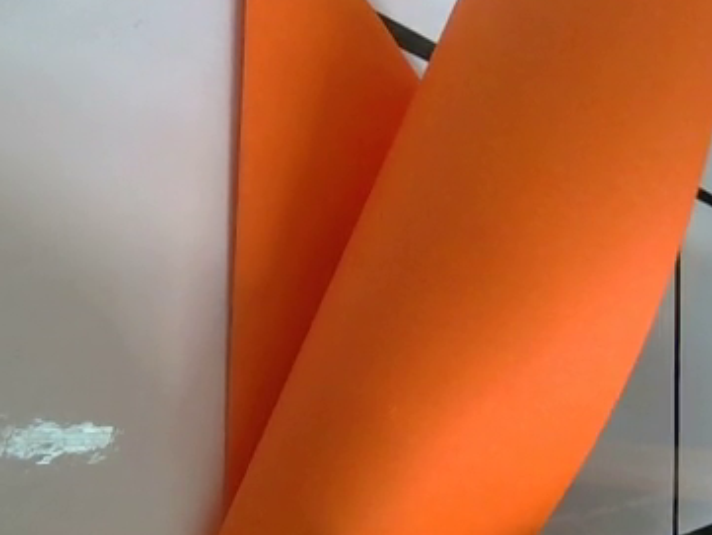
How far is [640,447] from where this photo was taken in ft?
0.647

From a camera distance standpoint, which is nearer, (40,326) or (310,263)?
(40,326)

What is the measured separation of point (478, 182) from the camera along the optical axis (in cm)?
9.2

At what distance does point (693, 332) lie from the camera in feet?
0.757

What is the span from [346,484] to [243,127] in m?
0.048

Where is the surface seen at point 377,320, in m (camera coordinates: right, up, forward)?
(0.002, -0.006, 0.092)

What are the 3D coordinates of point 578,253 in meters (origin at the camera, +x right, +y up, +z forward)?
(0.025, 0.001, 0.090)

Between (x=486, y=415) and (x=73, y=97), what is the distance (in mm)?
59

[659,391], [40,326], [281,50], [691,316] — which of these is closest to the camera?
[40,326]

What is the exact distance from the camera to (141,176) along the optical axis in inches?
3.63

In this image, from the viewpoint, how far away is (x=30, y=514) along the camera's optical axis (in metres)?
0.078

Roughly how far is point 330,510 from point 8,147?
0.174ft

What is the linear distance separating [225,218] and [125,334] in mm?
21

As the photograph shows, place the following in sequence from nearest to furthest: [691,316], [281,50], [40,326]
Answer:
[40,326] < [281,50] < [691,316]

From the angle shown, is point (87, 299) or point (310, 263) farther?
point (310, 263)

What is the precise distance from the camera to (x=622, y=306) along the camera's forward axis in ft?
0.301

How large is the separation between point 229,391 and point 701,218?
186mm

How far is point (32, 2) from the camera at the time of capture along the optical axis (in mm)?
84

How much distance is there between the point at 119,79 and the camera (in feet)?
0.299

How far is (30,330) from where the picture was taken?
80 millimetres

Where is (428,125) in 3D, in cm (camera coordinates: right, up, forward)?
(0.9, 1.7, 9.9)

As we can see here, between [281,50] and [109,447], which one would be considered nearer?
[109,447]

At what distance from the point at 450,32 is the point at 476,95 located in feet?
0.044
